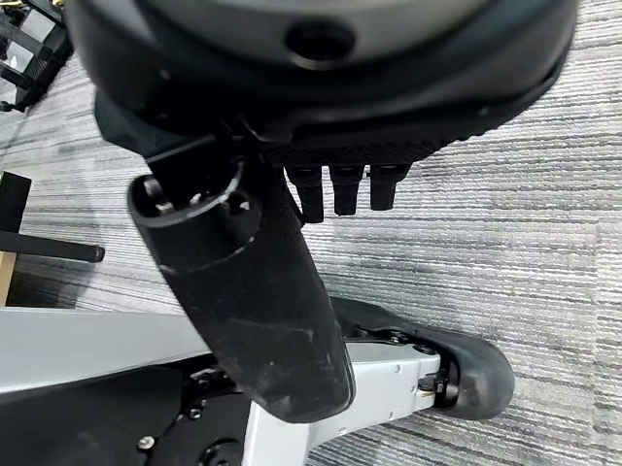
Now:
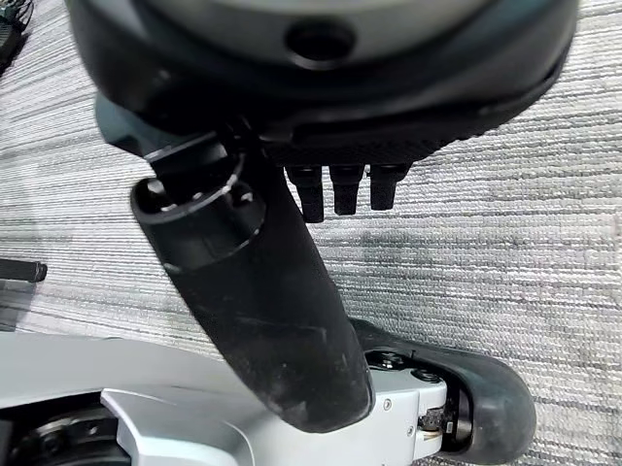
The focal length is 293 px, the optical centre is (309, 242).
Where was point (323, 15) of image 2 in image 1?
on the gripper
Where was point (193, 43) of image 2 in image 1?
on the gripper
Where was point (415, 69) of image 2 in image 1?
on the gripper
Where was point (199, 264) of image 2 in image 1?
on the gripper
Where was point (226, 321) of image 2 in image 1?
on the gripper
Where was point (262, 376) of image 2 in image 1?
on the gripper
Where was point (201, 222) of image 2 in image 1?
on the gripper
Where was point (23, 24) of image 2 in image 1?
hidden
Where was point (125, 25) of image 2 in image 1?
on the gripper
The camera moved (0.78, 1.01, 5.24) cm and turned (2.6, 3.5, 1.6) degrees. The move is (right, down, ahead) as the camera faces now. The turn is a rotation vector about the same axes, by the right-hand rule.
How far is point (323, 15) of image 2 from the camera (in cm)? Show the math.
Match in image 1: it moves with the camera, so can't triangulate
Depth ≈ 3.9 cm
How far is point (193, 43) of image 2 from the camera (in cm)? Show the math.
Match in image 1: it moves with the camera, so can't triangulate
Depth ≈ 4.0 cm
